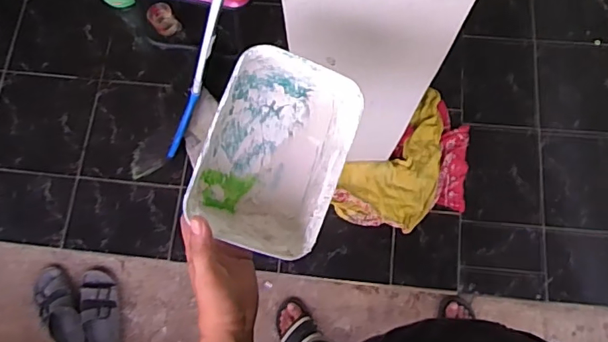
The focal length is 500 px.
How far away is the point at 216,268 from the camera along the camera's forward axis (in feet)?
1.598

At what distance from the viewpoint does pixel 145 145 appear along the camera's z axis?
1423mm

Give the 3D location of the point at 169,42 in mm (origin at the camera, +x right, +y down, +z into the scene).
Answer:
(-415, -397, 1505)

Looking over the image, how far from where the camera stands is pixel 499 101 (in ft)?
5.052

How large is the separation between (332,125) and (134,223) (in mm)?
981

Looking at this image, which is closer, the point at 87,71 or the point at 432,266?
the point at 432,266

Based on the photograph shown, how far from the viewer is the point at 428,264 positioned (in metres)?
1.320

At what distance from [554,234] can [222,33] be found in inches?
42.89

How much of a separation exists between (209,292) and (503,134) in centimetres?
119.3

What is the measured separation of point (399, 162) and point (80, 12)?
1069mm

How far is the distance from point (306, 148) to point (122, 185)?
3.131ft

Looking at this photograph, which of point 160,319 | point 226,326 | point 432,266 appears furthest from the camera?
point 160,319

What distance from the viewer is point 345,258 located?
1323 millimetres

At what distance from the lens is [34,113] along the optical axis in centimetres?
145.3

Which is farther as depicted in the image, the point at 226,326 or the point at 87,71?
the point at 87,71

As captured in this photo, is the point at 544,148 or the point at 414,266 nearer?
the point at 414,266

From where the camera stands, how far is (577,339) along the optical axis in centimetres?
137.7

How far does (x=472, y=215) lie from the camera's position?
55.79 inches

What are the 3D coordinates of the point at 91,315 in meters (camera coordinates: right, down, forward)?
(-0.574, 0.387, 1.385)

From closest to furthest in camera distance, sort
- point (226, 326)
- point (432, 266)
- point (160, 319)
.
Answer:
point (226, 326) → point (432, 266) → point (160, 319)

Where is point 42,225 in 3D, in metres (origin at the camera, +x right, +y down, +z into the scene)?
(-0.712, 0.145, 1.377)

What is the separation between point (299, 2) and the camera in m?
0.599

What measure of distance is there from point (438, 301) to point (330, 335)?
1.019ft
